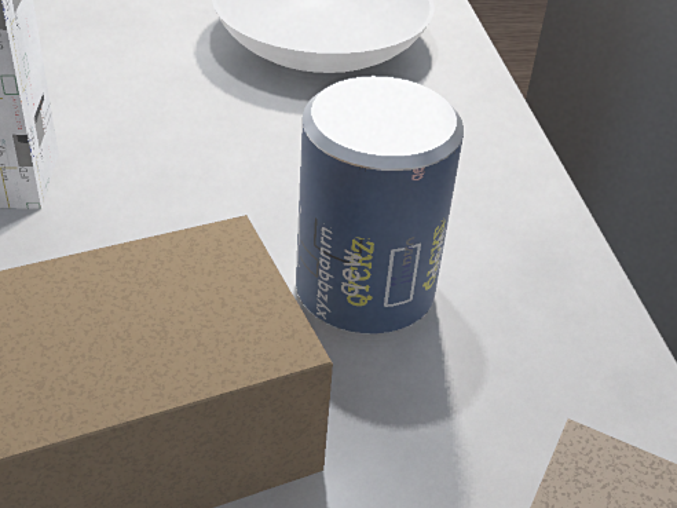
How much more distant from the viewpoint is pixel x=341, y=258 than pixel x=97, y=449?
0.100 m
Note to self: check how much farther the bowl @ x=322, y=10 is from the camera than the can @ x=374, y=203.
0.315 m
I need the actual distance from pixel x=97, y=449 to the bowl @ x=322, y=10, not the on-screen one.
0.476 m
